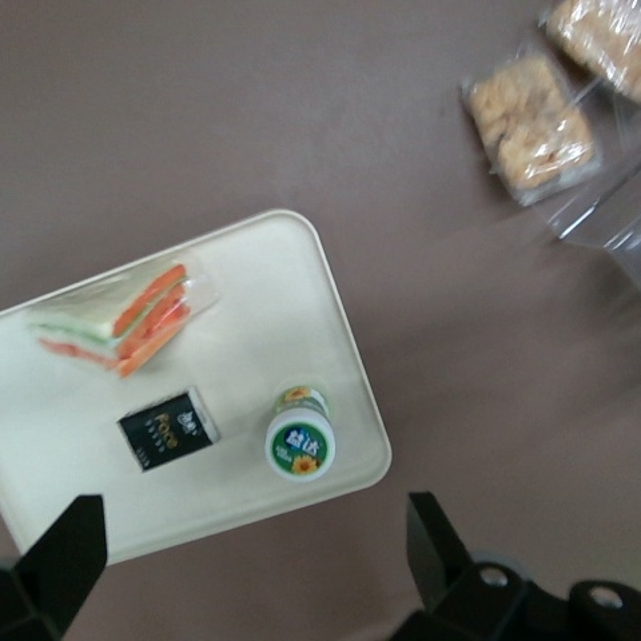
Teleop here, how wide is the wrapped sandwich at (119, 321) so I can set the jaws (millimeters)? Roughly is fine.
~124 mm
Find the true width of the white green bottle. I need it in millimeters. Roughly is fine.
~50 mm
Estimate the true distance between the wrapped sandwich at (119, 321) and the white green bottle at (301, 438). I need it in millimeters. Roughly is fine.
~161 mm
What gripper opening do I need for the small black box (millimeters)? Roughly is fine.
~73 mm
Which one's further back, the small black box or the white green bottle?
the small black box
